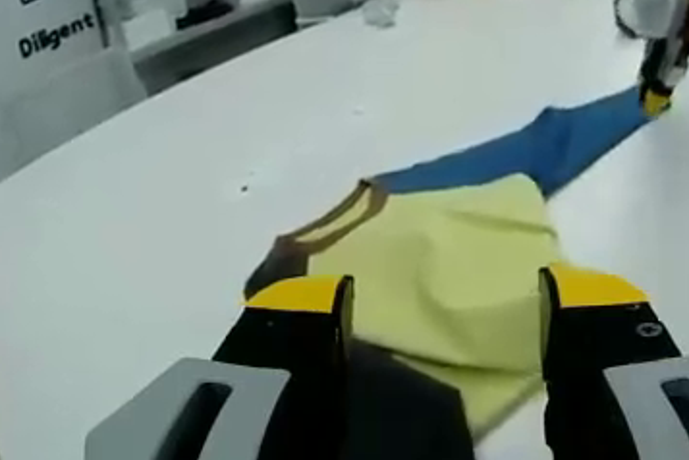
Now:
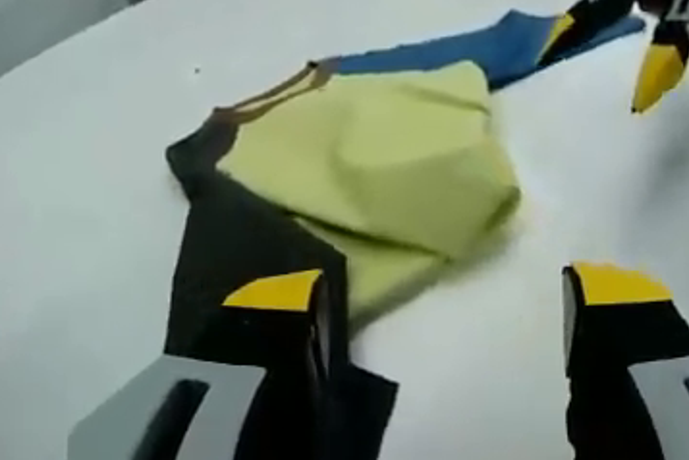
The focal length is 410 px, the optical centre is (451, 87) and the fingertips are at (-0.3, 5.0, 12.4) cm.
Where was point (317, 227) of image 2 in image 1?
[420, 362]
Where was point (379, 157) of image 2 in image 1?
[468, 294]
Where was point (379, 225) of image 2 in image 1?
[482, 358]
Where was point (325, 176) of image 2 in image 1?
[417, 313]
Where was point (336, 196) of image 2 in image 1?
[432, 332]
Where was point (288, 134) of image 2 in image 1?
[368, 270]
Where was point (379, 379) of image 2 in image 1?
out of view
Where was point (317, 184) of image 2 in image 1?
[410, 321]
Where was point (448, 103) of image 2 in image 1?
[517, 228]
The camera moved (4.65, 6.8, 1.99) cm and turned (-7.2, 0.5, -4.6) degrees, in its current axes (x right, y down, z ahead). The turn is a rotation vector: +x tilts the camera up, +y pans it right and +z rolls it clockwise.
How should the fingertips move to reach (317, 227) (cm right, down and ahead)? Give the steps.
Match in image 1: (420, 362)
Lens distortion: significant, but it mostly cancels in the depth
Corrected for the turn = (420, 362) rotated by (7.2, -0.5, 4.6) degrees = (400, 290)
Shift in x = 400 - 317 = 83 px
Pixels from centre = 400 - 451 = -51 px
Depth = (focal length × move right - pixels from centre × move ahead) / shift = (410 × 4.65 - (-51) × 1.99) / 83 = (1906.5 - (-101.49)) / 83 = 2007.99 / 83 = 24.2 cm
Right of the camera ≈ -8.6 cm
Down from the camera ≈ 8.9 cm
Offset = (right, down, depth) - fingertips = (-8.6, 8.9, 24.2) - (-0.3, 5.0, 12.4) = (-8.3, 3.9, 11.8) cm
Is that point where the fingertips would close? no
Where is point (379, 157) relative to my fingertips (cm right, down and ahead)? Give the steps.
Match in image 1: (468, 294)
Lens distortion: too large to triangulate
Estimated depth ≈ 25.1 cm
Right of the camera = (x - centre x) × depth / focal length = (379 - 451) × 25.1 / 410 = -4.4 cm
Down from the camera = (y - centre y) × depth / focal length = (157 - 87) × 25.1 / 410 = 4.3 cm
Offset = (right, down, depth) - fingertips = (-4.4, 4.3, 25.1) - (-0.3, 5.0, 12.4) = (-4.1, -0.7, 12.7) cm
Is that point where the fingertips would close? no
